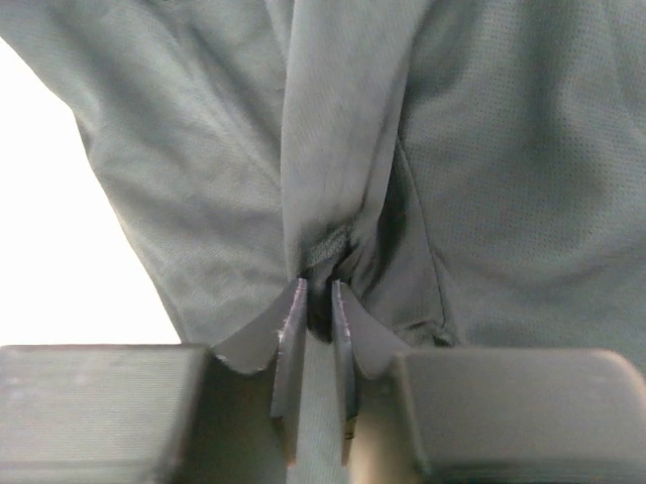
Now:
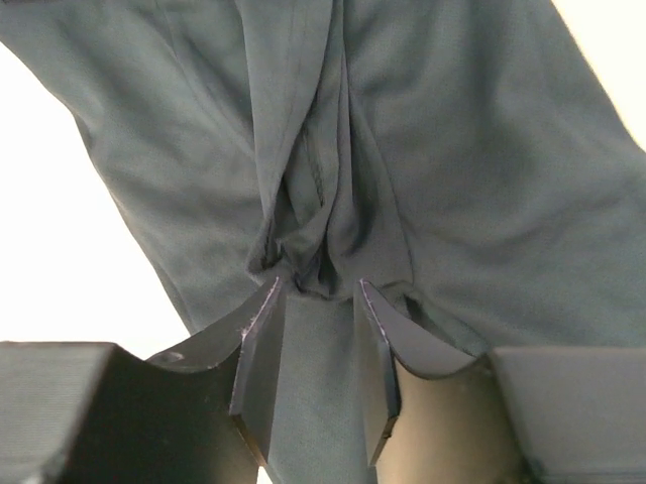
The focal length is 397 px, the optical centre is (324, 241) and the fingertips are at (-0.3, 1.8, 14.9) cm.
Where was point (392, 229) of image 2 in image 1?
[420, 258]
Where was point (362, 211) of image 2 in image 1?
[386, 235]
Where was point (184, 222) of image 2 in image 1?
[185, 237]
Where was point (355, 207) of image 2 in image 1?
[378, 230]
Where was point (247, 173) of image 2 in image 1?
[257, 184]
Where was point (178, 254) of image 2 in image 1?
[178, 272]
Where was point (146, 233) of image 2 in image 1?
[145, 247]
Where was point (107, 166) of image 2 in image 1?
[105, 172]
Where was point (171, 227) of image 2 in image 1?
[171, 242]
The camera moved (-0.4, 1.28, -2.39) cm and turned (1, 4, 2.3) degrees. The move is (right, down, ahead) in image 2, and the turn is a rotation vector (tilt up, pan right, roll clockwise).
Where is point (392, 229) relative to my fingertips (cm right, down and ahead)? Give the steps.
In image 1: (420, 258)
Lens distortion: small
With the camera's turn undone = (420, 258) rotated by (-1, -4, -2.3) degrees = (392, 261)
Parallax in y = 261 − 229 = 32 px
Pixels from centre = 261 − 241 = 20 px
Depth = (focal length × move down − pixels from centre × move ahead) / parallax = (397 × 1.28 − 20 × (-2.39)) / 32 = (508.16 − (-47.8)) / 32 = 555.96 / 32 = 17.4 cm
Right of the camera = (x − centre x) × depth / focal length = (392 − 324) × 17.4 / 397 = 3.0 cm
Down from the camera = (y − centre y) × depth / focal length = (229 − 241) × 17.4 / 397 = -0.5 cm
From the fingertips = (right, down, depth) − fingertips = (3.0, -0.5, 17.4) − (-0.3, 1.8, 14.9) = (3.3, -2.3, 2.5) cm
Is that point where the fingertips would close? no
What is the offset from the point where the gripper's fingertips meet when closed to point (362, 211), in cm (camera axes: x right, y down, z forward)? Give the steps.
In image 1: (386, 235)
Lens distortion: small
With the camera's turn undone = (386, 235) rotated by (-1, -4, -2.3) degrees = (358, 240)
Parallax in y = 240 − 211 = 29 px
Pixels from centre = 240 − 241 = -1 px
Depth = (focal length × move down − pixels from centre × move ahead) / parallax = (397 × 1.28 − (-1) × (-2.39)) / 29 = (508.16 − 2.39) / 29 = 505.77 / 29 = 17.4 cm
Right of the camera = (x − centre x) × depth / focal length = (362 − 324) × 17.4 / 397 = 1.7 cm
Down from the camera = (y − centre y) × depth / focal length = (211 − 241) × 17.4 / 397 = -1.3 cm
From the fingertips = (right, down, depth) − fingertips = (1.7, -1.3, 17.4) − (-0.3, 1.8, 14.9) = (2.0, -3.1, 2.5) cm
Is that point where the fingertips would close? no
